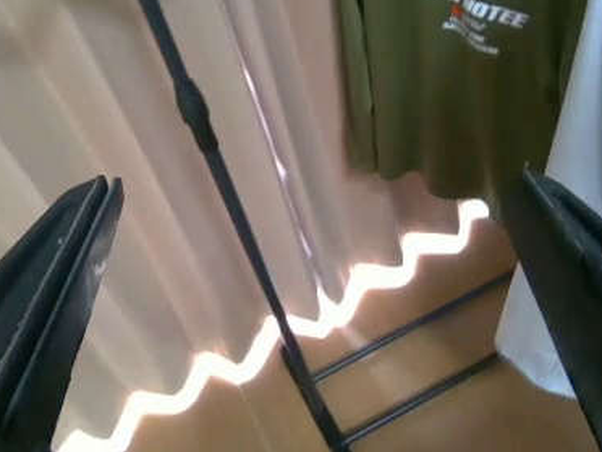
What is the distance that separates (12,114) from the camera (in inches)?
27.10

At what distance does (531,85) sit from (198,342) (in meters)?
0.82

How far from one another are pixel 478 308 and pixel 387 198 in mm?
353

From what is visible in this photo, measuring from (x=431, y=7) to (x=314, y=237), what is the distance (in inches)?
21.05

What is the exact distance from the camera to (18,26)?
63.3cm

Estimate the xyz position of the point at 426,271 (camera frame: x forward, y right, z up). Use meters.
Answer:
(1.305, 0.305, -0.110)

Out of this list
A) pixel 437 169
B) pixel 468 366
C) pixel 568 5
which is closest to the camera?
pixel 568 5

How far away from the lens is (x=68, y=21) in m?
0.66

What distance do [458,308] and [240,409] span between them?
0.55 metres

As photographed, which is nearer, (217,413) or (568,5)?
(568,5)

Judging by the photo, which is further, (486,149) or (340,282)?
(340,282)

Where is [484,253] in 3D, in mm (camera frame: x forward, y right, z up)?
(1300, 445, -66)

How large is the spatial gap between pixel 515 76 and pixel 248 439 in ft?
2.86

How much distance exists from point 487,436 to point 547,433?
11.0 centimetres

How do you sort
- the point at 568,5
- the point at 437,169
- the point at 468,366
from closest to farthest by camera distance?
1. the point at 568,5
2. the point at 437,169
3. the point at 468,366

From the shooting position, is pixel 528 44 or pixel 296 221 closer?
pixel 528 44

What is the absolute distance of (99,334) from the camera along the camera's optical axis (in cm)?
98.7

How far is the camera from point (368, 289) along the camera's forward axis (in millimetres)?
1283

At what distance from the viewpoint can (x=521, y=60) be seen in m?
0.65

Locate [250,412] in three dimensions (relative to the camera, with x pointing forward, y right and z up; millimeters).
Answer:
(1157, -113, -409)

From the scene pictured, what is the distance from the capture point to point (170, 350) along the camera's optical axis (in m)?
1.10

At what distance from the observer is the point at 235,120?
2.746 ft

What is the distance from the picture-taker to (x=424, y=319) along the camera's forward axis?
1.23m
